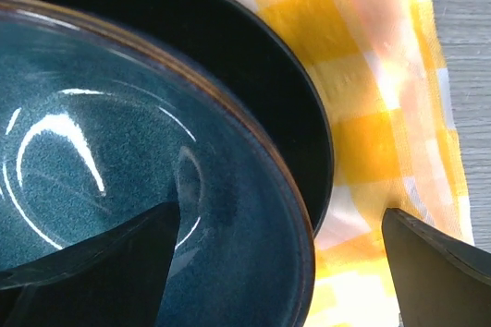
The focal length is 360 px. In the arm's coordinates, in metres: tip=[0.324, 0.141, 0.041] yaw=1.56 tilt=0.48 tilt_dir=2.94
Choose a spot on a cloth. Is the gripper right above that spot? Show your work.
Cloth: at (352, 10)
Where the gripper would land: (278, 215)
Offset right in the image ≈ 0.022 m
Offset up in the image ≈ 0.077 m
Image right, in the arm's axes = (cos(yaw), sin(yaw)) = (cos(1.56), sin(1.56)) = (0.011, 1.000)
Image up, in the arm's axes = (-sin(yaw), cos(yaw)) = (-1.000, 0.011)
Move = offset right · image right + offset up · image up = 0.022 · (0.011, 1.000) + 0.077 · (-1.000, 0.011) = (-0.077, 0.023) m
New position = tip + move = (0.324, 0.141) + (-0.077, 0.023) = (0.247, 0.164) m
Length of the move = √((-0.077)² + 0.023²) = 0.080 m
Lined up (within 0.02 m)? 0.080 ≥ 0.02, so no
